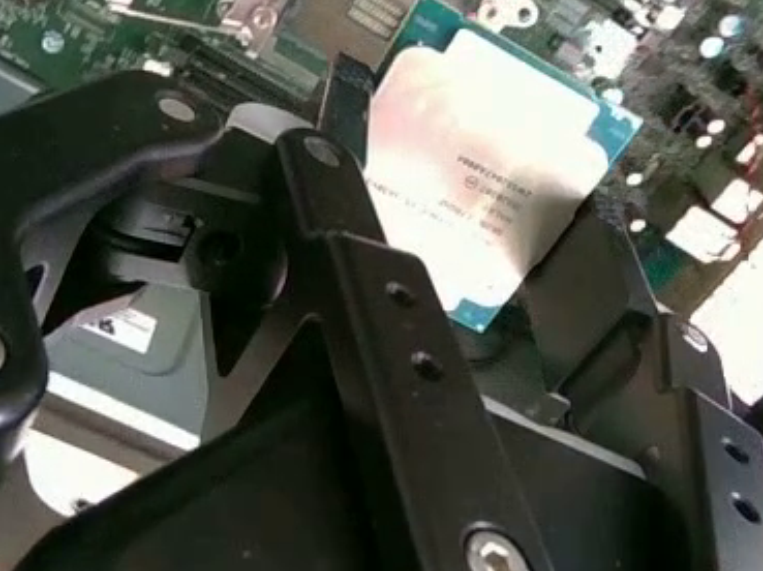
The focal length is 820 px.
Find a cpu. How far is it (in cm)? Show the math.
Location: (493, 149)
Endpoints: (370, 101), (561, 229)
Size in pixels = sqrt((561 - 370)^2 + (229 - 101)^2) = 230 px
Actual size: about 4.3 cm
Distance = focal length * actual size / size in pixels = 820 * 4.3 / 230 = 15.3 cm
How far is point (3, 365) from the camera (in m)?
0.065
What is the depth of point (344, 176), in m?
0.109
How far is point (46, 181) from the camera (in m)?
0.085
